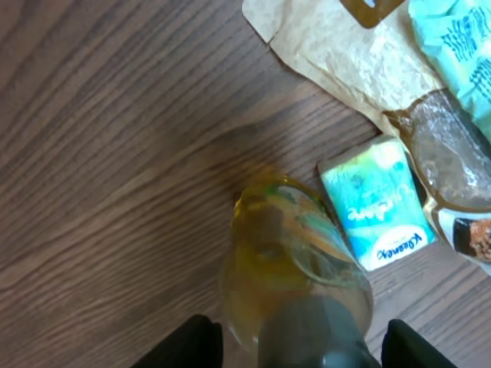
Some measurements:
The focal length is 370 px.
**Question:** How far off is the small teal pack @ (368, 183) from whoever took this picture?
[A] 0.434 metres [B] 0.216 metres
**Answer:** B

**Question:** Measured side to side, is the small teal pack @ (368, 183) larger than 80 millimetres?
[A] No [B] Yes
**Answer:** A

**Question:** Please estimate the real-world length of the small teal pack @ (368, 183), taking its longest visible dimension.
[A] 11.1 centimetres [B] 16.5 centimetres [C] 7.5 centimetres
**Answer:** C

